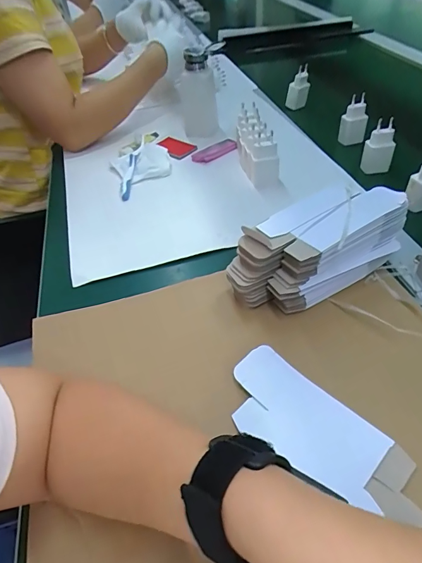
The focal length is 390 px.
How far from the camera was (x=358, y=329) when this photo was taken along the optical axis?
0.388 metres

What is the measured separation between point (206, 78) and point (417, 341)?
576 mm

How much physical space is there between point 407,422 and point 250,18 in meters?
2.264

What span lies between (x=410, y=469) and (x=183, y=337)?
0.233 metres

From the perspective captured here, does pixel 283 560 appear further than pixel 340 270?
No

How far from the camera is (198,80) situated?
0.726 meters

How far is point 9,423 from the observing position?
220mm

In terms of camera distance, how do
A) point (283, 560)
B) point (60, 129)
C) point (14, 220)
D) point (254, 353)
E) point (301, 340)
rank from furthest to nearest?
point (14, 220) → point (60, 129) → point (301, 340) → point (254, 353) → point (283, 560)

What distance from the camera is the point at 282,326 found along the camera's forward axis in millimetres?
410

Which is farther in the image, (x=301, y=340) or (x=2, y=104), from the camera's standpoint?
(x=2, y=104)

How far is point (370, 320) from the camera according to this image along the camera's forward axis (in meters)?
0.385

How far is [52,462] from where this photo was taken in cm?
25.9

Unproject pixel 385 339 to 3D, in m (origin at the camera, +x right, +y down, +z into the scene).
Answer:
(0.170, 0.056, 0.384)

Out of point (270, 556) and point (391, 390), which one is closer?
point (270, 556)

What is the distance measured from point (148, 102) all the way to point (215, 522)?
795mm

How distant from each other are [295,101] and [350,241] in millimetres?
544

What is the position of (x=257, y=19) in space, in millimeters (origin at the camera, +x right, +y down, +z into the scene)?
(239, -1347, 2024)

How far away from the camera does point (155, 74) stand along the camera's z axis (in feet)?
2.486

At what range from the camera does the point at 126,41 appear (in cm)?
86.6

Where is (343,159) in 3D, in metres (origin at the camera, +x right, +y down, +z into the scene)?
(0.248, -0.229, 0.737)

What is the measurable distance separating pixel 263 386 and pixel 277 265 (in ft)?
0.396

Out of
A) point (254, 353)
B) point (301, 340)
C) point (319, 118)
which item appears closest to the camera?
point (254, 353)

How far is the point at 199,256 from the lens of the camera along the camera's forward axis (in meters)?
0.488
